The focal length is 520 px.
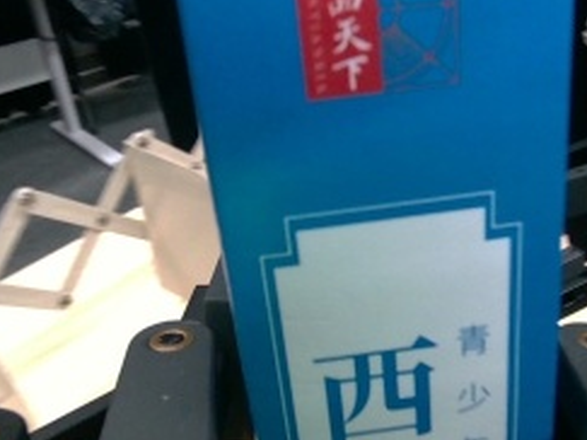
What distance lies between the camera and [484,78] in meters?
0.050

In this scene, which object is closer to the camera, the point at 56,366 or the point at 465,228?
the point at 465,228

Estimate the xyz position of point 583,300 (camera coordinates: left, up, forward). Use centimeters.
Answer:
(-10.8, -3.0, 19.1)

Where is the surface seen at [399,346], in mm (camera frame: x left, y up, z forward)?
(-12, -15, 60)

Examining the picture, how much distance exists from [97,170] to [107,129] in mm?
363

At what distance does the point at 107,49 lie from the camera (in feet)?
8.101

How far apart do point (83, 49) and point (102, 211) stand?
2.301 meters

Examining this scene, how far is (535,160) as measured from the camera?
53mm

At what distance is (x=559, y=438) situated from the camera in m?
0.070

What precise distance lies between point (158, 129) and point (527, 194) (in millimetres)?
2234

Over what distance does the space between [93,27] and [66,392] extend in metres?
1.878

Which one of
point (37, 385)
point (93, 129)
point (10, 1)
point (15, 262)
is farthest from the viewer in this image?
point (93, 129)

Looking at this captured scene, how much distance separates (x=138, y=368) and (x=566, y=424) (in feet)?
0.192

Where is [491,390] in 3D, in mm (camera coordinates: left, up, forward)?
(-24, -21, 62)

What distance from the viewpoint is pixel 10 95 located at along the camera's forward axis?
2.216 meters

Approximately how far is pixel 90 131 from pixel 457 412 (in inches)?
90.44

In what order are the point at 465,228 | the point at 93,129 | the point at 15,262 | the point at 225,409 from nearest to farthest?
the point at 465,228, the point at 225,409, the point at 15,262, the point at 93,129

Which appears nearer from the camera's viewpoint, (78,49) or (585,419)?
(585,419)

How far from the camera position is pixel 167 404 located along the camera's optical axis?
6.5 centimetres

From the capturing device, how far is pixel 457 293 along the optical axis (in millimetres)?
58

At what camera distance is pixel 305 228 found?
0.055m

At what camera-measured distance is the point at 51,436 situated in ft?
0.231

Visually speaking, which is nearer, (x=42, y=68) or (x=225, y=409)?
(x=225, y=409)
